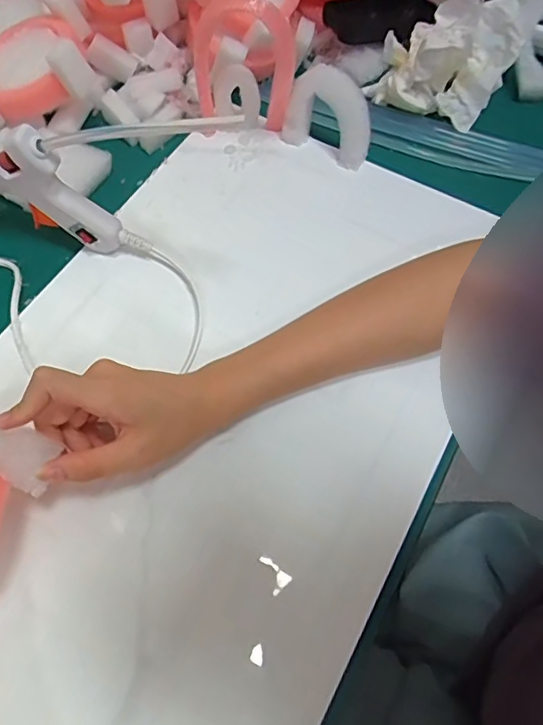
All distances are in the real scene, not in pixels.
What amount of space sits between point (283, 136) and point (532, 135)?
0.269 metres

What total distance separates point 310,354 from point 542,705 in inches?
10.38

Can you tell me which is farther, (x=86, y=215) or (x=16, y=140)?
(x=86, y=215)

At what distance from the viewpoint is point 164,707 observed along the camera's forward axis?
0.304 m

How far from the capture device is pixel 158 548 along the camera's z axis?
1.097ft

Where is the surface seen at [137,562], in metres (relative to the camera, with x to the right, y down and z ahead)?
(-0.079, 0.114, 0.329)

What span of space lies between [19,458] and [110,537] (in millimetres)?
78

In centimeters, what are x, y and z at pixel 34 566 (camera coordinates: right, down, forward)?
(-13.7, 11.5, 31.8)

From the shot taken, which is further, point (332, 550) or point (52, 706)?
point (332, 550)

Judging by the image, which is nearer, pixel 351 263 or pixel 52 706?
pixel 52 706

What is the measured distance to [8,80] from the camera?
16.72 inches

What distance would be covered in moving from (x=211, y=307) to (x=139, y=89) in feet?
0.739

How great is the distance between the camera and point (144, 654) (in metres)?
0.312

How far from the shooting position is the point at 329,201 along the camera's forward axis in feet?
1.488

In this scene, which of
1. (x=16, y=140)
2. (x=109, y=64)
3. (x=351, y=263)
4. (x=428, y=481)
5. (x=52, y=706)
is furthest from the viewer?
(x=109, y=64)

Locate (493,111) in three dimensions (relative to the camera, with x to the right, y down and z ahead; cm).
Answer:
(21.3, -24.5, 53.7)

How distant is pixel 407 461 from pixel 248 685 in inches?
6.25

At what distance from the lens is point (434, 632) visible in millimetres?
472

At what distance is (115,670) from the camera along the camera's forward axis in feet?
1.003

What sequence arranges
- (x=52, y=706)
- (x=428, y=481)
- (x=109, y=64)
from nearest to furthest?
(x=52, y=706), (x=428, y=481), (x=109, y=64)

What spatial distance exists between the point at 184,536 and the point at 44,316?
186 mm

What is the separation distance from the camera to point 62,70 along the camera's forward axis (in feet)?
1.345

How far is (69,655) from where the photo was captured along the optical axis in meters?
0.303
